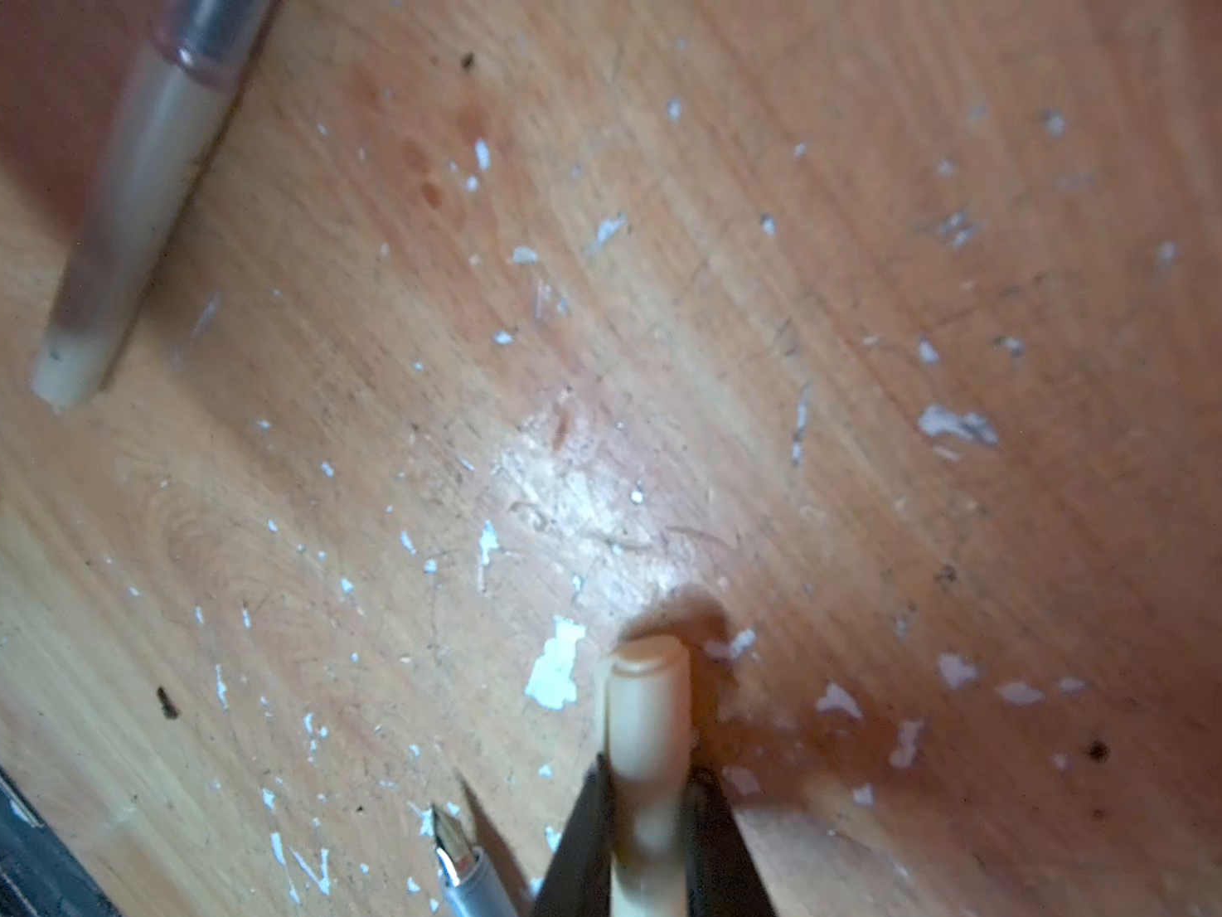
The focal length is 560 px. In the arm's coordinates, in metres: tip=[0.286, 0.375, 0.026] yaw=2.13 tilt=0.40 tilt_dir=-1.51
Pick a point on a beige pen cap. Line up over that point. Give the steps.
Beige pen cap: at (642, 696)
Going straight down, the gripper lands at: (643, 799)
Offset right in the picture ≈ 0.002 m
Offset up in the picture ≈ 0.024 m
Picture right, in the arm's axes = (cos(yaw), sin(yaw)) = (cos(2.13), sin(2.13)) = (-0.531, 0.848)
Picture up, in the arm's axes = (-sin(yaw), cos(yaw)) = (-0.848, -0.531)
Move = offset right * picture right + offset up * picture up = 0.002 * (-0.531, 0.848) + 0.024 * (-0.848, -0.531) = (-0.021, -0.011) m
New position = tip + move = (0.286, 0.375) + (-0.021, -0.011) = (0.265, 0.364) m
Distance to move = sqrt((-0.021)^2 + (-0.011)^2) = 0.024 m
Lined up already (within 0.02 m)? 0.024 >= 0.02, so no
